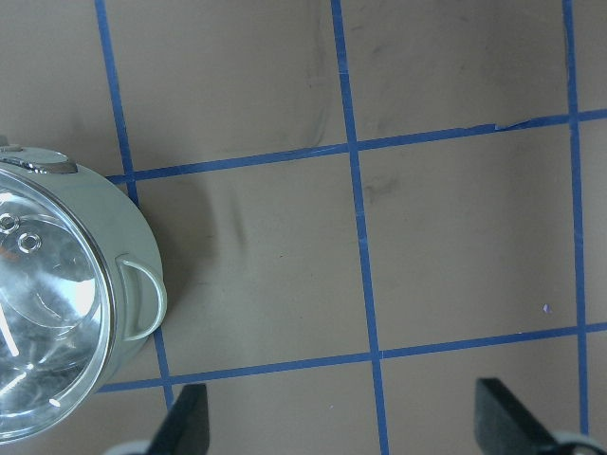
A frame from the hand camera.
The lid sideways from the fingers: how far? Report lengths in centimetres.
26.5 centimeters to the left.

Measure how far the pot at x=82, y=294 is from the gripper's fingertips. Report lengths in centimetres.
Roughly 37.0 centimeters.

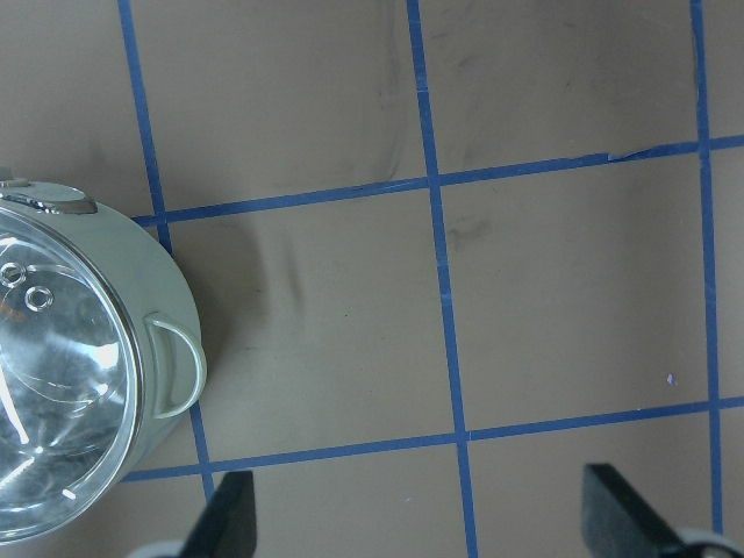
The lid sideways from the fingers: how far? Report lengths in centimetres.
26.5 centimeters to the left.

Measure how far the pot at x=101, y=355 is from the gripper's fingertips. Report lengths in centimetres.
Roughly 37.1 centimeters.

